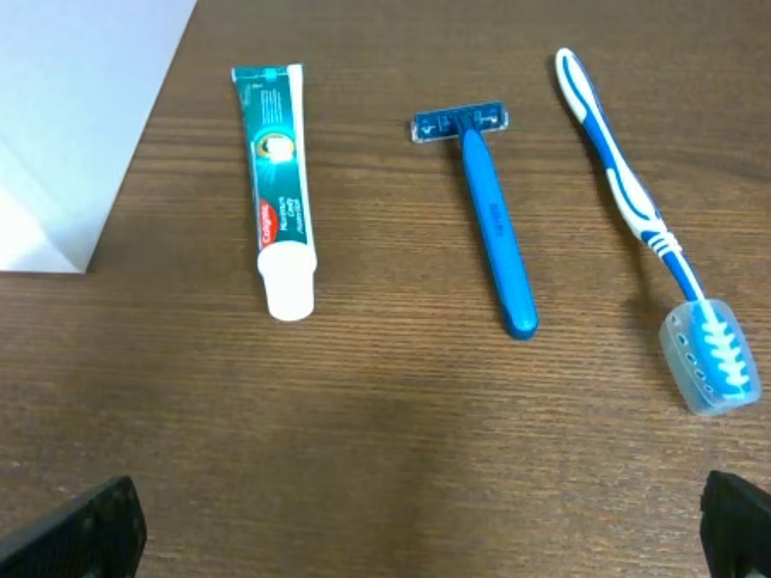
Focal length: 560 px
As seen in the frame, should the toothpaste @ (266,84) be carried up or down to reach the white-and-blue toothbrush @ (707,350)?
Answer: down
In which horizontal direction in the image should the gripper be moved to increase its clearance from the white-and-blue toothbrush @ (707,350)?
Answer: left
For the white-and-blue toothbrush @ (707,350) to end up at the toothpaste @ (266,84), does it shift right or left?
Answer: left
